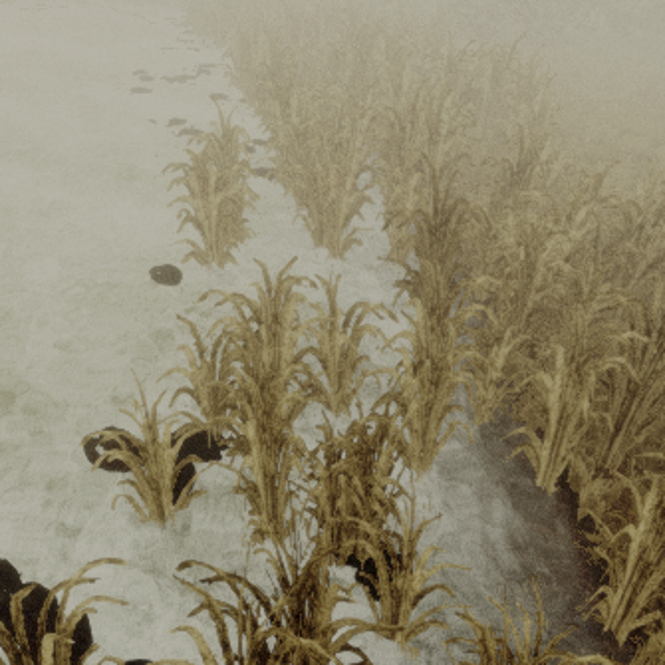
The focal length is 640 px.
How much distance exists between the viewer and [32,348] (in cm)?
682

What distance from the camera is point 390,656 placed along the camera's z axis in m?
4.41

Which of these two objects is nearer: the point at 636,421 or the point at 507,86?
the point at 636,421

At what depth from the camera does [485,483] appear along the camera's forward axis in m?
5.52

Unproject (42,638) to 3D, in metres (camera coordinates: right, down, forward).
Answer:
(-1.36, 1.40, 3.15)

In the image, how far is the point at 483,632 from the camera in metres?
2.67

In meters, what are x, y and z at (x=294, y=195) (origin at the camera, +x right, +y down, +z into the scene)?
(-0.56, -2.04, 9.09)

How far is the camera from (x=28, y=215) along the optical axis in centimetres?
906

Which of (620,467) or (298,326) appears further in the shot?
(620,467)

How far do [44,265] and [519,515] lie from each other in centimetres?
634

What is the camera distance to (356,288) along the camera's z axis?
786cm

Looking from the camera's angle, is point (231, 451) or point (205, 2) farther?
point (205, 2)

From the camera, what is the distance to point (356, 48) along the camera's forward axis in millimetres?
10910

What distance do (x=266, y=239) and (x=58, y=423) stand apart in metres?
3.92

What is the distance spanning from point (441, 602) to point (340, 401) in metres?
1.67

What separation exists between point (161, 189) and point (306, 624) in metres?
8.16

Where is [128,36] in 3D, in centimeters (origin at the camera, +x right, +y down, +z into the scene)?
(-625, -905, 1805)

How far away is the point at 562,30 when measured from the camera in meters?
19.6

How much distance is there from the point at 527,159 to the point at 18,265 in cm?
676

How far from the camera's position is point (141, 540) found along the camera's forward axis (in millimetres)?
5047

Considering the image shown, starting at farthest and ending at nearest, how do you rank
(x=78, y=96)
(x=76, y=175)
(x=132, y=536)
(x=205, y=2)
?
(x=205, y=2)
(x=78, y=96)
(x=76, y=175)
(x=132, y=536)

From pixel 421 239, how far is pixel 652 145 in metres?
9.19

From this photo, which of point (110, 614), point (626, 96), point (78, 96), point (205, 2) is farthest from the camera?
point (205, 2)
